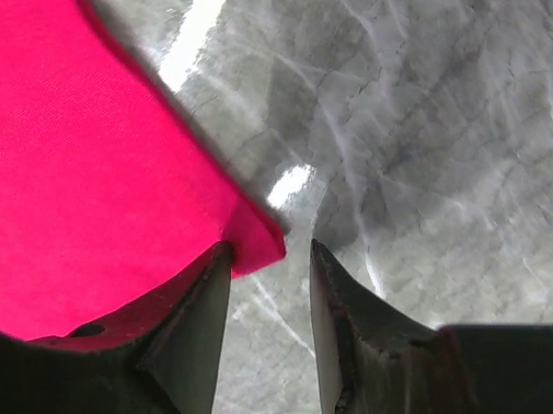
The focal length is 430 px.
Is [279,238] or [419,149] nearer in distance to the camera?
[419,149]

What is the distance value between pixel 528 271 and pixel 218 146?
11.0 centimetres

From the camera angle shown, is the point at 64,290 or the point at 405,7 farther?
the point at 64,290

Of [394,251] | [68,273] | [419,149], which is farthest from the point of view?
[68,273]

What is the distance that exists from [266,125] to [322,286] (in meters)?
0.048

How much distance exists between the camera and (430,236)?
0.456 feet

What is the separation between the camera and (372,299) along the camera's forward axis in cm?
9.4

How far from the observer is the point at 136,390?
61 mm

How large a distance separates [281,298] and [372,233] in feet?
0.163

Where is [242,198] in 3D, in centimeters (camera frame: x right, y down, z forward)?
(-1.1, -0.3, 14.1)

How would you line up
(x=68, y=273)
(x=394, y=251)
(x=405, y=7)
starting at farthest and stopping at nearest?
1. (x=68, y=273)
2. (x=394, y=251)
3. (x=405, y=7)

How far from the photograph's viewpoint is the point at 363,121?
11.7 centimetres

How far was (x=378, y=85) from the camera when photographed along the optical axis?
0.362ft

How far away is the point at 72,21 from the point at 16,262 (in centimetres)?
11.4

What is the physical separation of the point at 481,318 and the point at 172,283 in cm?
11.8

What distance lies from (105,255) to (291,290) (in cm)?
7.3

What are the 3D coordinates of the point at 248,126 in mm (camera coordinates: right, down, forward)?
(-8, -23, 124)

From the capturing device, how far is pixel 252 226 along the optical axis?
14.8 centimetres

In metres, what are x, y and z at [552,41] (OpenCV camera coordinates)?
(0.064, -0.038, 0.097)

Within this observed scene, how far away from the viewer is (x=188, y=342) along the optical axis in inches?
3.53

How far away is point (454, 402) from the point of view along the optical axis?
0.032 meters

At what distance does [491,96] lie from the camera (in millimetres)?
107

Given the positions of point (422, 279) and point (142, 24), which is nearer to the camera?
point (142, 24)
